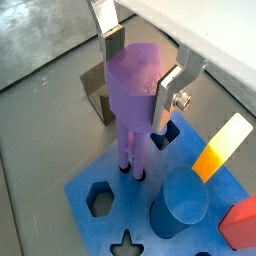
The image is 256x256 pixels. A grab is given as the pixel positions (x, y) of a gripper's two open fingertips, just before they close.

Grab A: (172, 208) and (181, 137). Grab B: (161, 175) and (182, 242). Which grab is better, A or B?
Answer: B

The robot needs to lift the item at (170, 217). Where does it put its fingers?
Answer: [[157, 174], [199, 237]]

